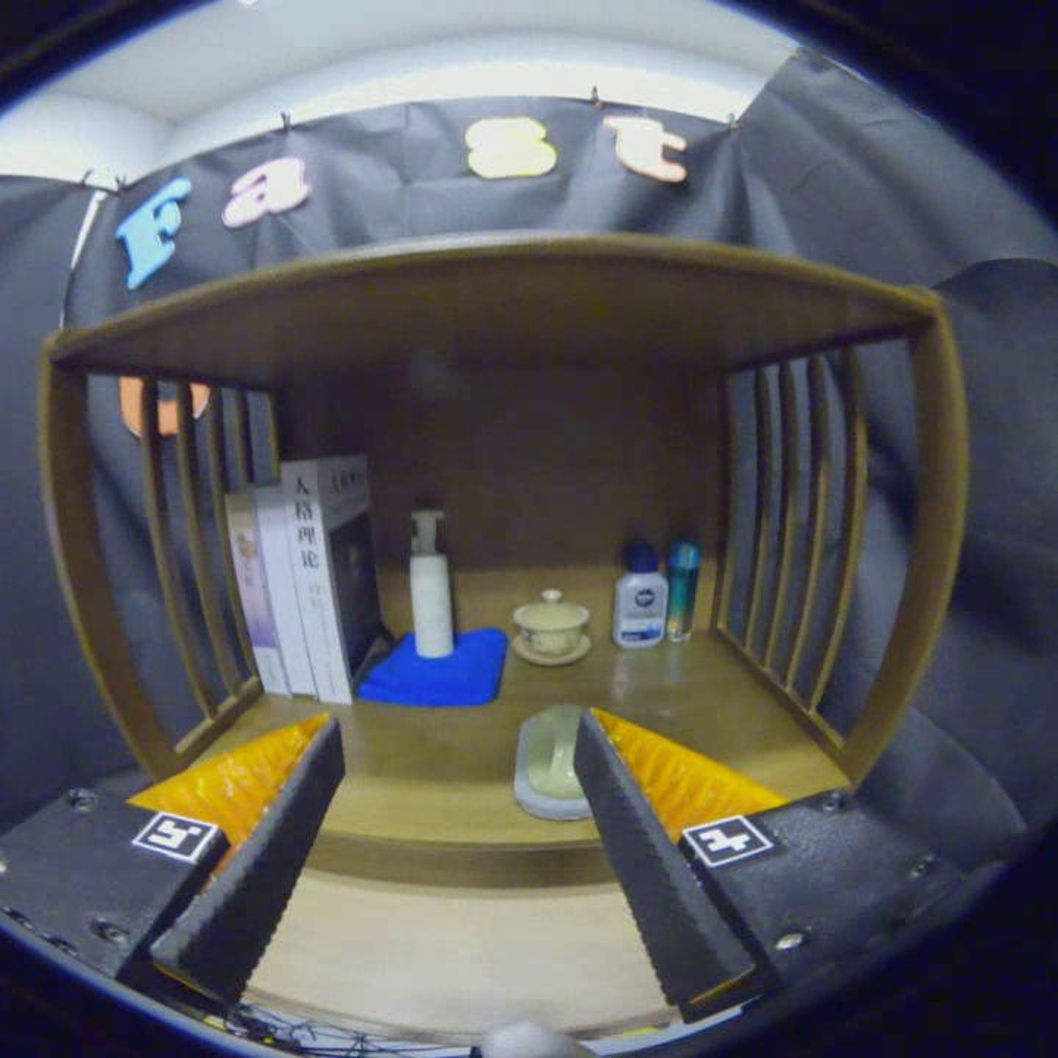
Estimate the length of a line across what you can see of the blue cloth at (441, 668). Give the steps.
True span ≈ 13.9 cm
Edges: (369, 672), (503, 665)
Apparent span = √((503 − 369)² + (672 − 665)²) = 134 px
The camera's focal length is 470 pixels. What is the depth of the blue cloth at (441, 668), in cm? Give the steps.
Depth = focal length × true span ÷ apparent span = 470 × 13.9 ÷ 134 = 48.8 cm
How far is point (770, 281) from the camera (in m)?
0.181
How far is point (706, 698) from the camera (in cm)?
39.5
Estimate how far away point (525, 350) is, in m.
0.403
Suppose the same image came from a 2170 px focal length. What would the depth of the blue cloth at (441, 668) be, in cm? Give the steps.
Depth = focal length × true span ÷ apparent span = 2170 × 13.9 ÷ 134 = 225.1 cm
